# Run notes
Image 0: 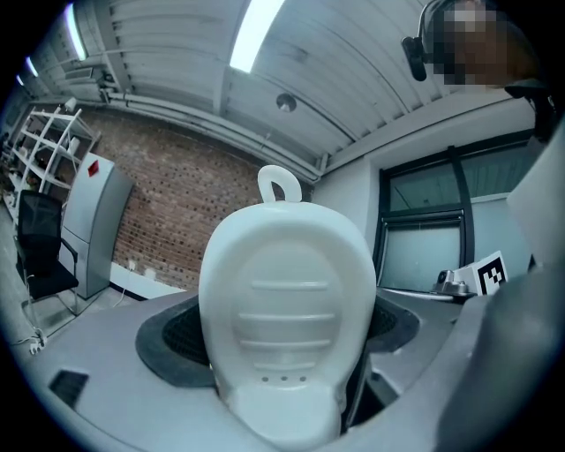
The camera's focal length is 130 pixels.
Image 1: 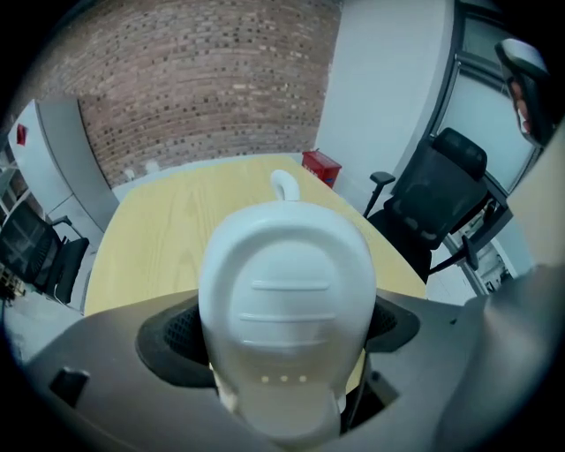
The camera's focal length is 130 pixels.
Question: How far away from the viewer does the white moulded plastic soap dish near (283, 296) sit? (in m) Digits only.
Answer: 0.07

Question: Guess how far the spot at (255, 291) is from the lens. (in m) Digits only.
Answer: 0.07

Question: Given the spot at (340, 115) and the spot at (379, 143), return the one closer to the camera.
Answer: spot at (379, 143)

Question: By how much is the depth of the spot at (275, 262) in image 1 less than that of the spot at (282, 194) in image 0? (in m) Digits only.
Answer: 1.99

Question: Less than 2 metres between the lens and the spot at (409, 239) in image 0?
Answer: Yes

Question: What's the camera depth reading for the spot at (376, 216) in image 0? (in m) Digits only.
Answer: 1.35

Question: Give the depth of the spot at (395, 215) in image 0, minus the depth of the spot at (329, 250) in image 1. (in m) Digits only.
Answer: 1.10

